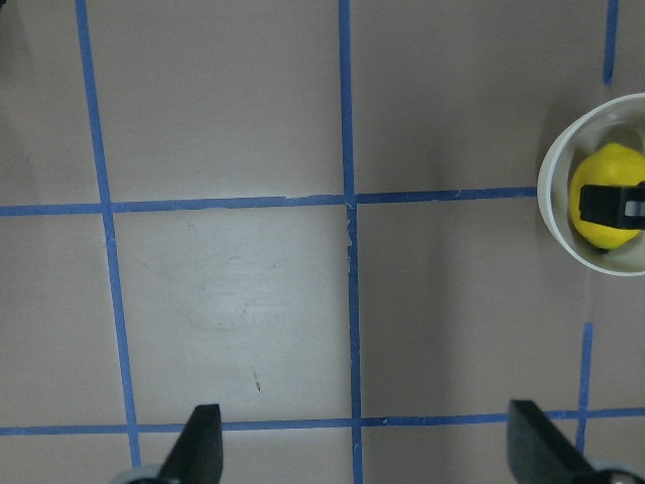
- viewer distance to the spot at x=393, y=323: 48 centimetres
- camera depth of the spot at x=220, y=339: 48 centimetres
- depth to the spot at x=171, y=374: 49 centimetres
